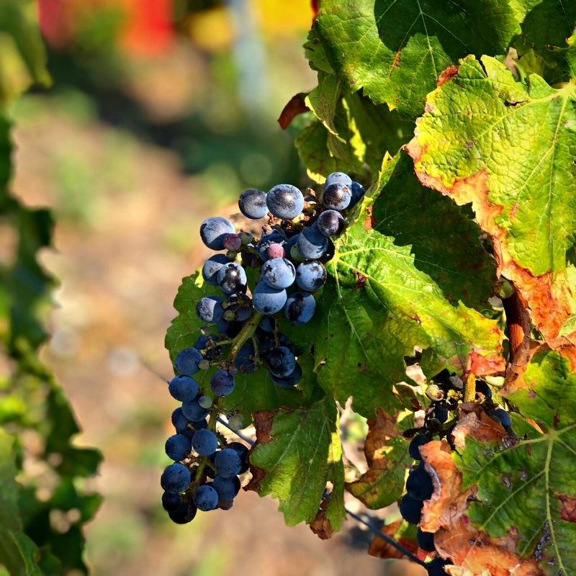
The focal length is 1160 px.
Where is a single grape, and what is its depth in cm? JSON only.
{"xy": [285, 201], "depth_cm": 42.3}
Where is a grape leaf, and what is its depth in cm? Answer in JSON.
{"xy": [392, 323], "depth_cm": 41.2}
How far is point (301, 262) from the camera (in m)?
0.422
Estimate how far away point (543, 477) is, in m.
0.399
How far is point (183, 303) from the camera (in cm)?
46.0
